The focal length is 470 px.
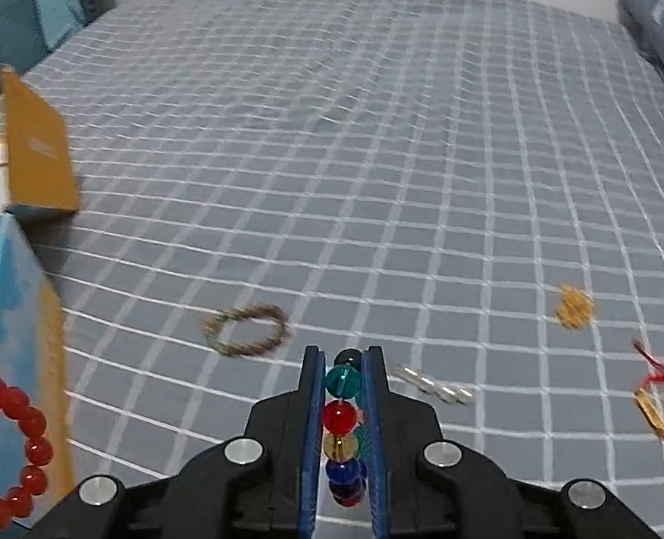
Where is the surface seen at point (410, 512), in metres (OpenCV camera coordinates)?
(0.013, 0.040, 0.069)

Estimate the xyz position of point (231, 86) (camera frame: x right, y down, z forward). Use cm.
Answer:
(-17.5, -31.1, 74.6)

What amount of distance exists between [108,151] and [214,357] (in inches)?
16.94

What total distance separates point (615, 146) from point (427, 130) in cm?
28.8

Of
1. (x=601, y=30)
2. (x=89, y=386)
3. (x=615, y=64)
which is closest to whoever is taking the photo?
(x=89, y=386)

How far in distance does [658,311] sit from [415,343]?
0.234 metres

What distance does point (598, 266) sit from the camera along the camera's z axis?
1.319 feet

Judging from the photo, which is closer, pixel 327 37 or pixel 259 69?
pixel 259 69

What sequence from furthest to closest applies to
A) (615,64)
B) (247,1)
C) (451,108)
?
(247,1)
(615,64)
(451,108)

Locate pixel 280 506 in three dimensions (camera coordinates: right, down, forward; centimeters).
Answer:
(-0.9, 3.9, 7.0)

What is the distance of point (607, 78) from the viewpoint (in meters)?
0.721

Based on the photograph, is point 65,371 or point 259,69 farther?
point 259,69

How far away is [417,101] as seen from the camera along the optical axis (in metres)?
0.680

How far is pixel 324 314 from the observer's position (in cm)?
37.5

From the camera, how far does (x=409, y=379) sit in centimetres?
32.4

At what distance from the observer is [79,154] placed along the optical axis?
2.003 feet

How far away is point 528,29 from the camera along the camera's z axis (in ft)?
2.745

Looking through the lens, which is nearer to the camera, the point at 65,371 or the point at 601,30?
the point at 65,371

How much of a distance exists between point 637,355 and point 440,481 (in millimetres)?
338

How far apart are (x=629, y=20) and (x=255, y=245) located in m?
1.046

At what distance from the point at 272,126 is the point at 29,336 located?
17.73 inches

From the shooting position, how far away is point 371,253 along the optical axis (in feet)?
1.407

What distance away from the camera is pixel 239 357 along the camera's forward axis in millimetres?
344
